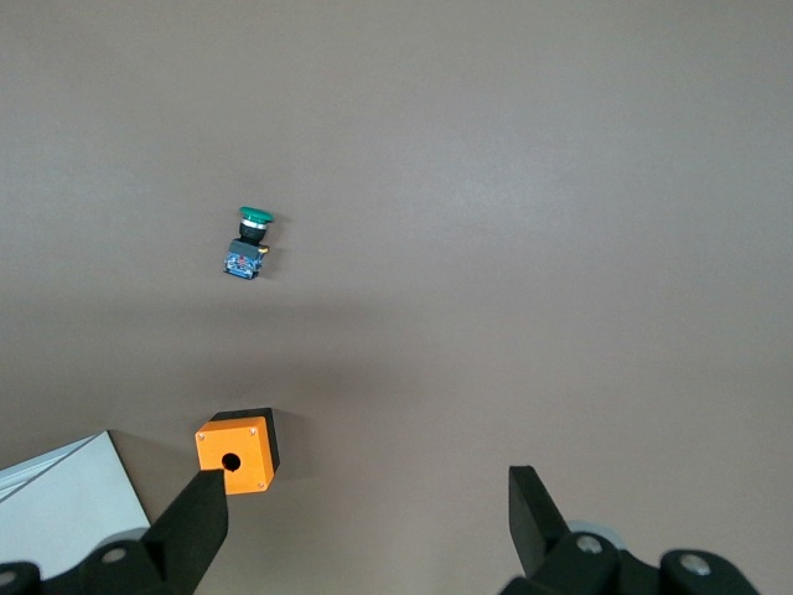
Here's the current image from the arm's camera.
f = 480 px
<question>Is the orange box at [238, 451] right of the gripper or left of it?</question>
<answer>Left.</answer>
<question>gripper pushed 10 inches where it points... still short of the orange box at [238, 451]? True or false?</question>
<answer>True.</answer>
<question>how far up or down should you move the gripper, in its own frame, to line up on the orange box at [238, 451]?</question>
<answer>6.1 inches down.</answer>
